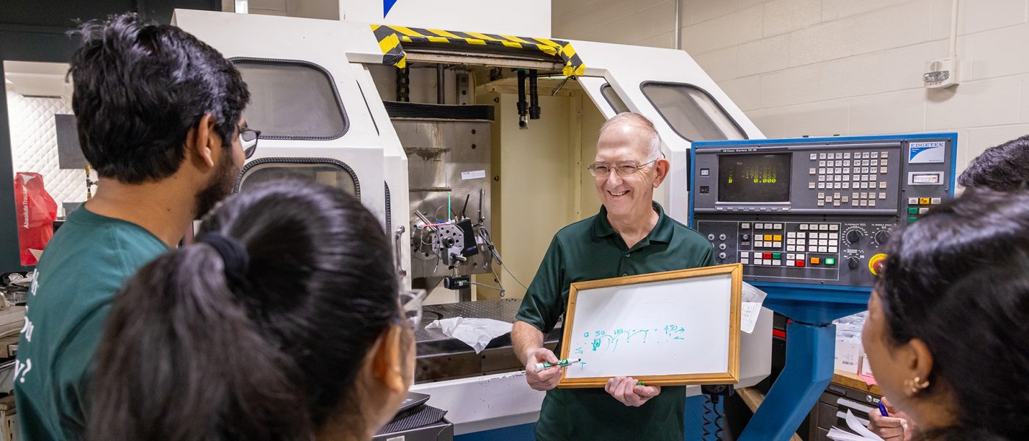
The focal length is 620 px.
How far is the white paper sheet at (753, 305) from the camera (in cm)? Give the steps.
Opposite edges: (756, 287), (741, 331)
Real size ≈ 11.5 cm
Apparent size = √((756 − 741)² + (331 − 287)²) = 46 px
Distance from the camera = focal length × real size / apparent size = 620 × 11.5 / 46 = 155.0 cm
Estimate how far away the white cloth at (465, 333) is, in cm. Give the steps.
Opposite edges: (425, 326), (510, 331)
Real size ≈ 24.3 cm
Apparent size = √((510 − 425)² + (331 − 326)²) = 85 px
Distance from the camera = focal length × real size / apparent size = 620 × 24.3 / 85 = 177.2 cm
